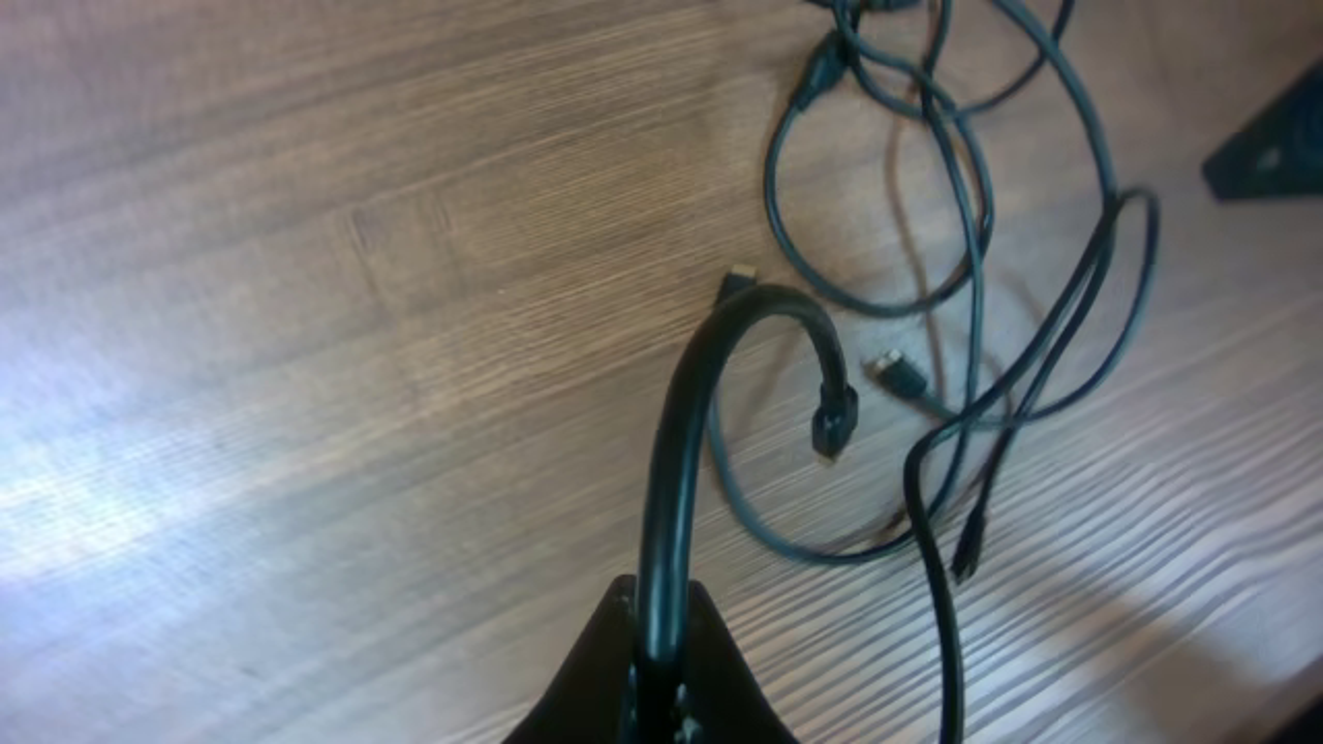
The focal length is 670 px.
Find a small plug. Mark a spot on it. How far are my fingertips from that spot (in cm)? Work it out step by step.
Where the fingertips would meet: at (656, 610), depth ~ 9.5 cm
Small plug: at (894, 373), depth ~ 34.4 cm
Ahead = object depth - fingertip depth = 34.4 - 9.5 = 24.9 cm
Right of the fingertips ~ 12.0 cm
Down from the fingertips ~ -3.4 cm
Straight-line distance = sqrt(ahead**2 + right**2 + down**2) = sqrt(24.9**2 + 12.0**2 + (-3.4)**2) = 27.8 cm
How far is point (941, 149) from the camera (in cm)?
36.4
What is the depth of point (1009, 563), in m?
0.357
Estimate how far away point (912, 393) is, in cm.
34.7
